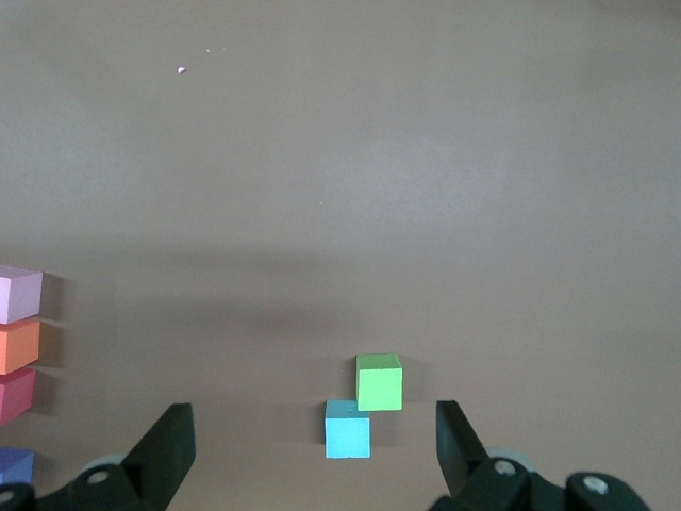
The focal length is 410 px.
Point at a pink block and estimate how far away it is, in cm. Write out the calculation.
Location: (17, 383)
Endpoints: (18, 369), (18, 415)
Apparent size = 415 - 369 = 46 px
True size ≈ 6.6 cm
Depth = focal length * true size / apparent size = 410 * 6.6 / 46 = 58.8 cm
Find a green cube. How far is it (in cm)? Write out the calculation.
Location: (379, 372)
Endpoints: (379, 353), (379, 410)
Apparent size = 410 - 353 = 57 px
True size ≈ 7.9 cm
Depth = focal length * true size / apparent size = 410 * 7.9 / 57 = 56.8 cm
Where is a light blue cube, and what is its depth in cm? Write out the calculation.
Location: (348, 439)
Endpoints: (326, 429), (369, 429)
Apparent size = 369 - 326 = 43 px
True size ≈ 6.0 cm
Depth = focal length * true size / apparent size = 410 * 6.0 / 43 = 57.2 cm
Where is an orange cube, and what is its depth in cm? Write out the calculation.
Location: (19, 335)
Endpoints: (20, 320), (20, 367)
Apparent size = 367 - 320 = 47 px
True size ≈ 6.6 cm
Depth = focal length * true size / apparent size = 410 * 6.6 / 47 = 57.6 cm
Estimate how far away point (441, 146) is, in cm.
58.1
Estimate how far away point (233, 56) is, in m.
0.567
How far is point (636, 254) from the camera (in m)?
0.597
